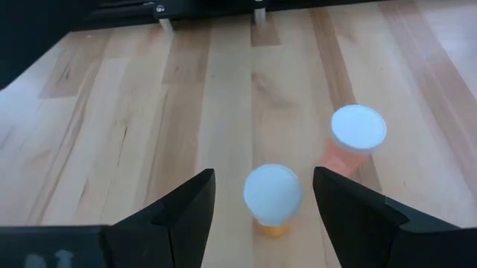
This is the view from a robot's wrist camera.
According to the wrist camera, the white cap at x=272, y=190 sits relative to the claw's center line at 0.4 cm down.
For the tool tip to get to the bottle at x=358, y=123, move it 4.8 cm right, 2.0 cm up and 1.8 cm forward.
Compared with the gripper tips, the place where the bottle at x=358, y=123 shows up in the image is higher.
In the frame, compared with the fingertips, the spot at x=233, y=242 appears lower.
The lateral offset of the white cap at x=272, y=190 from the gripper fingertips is 0.4 cm right.
